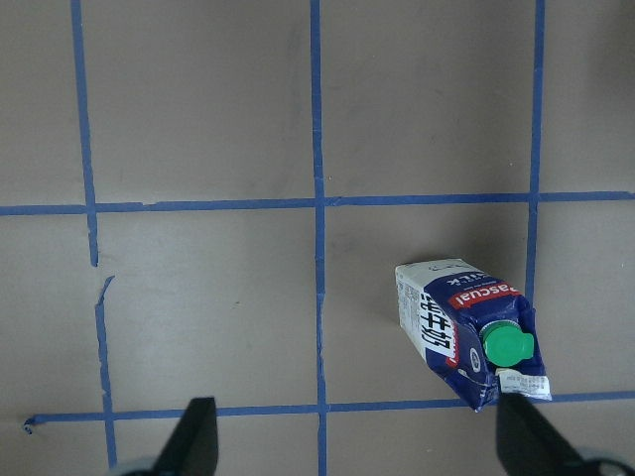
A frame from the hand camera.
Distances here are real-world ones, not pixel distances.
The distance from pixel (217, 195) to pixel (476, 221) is twenty-nine centimetres.
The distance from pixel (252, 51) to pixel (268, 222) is eighteen centimetres.
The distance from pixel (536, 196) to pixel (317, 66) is twenty-eight centimetres.
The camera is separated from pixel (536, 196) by fifty-one centimetres.
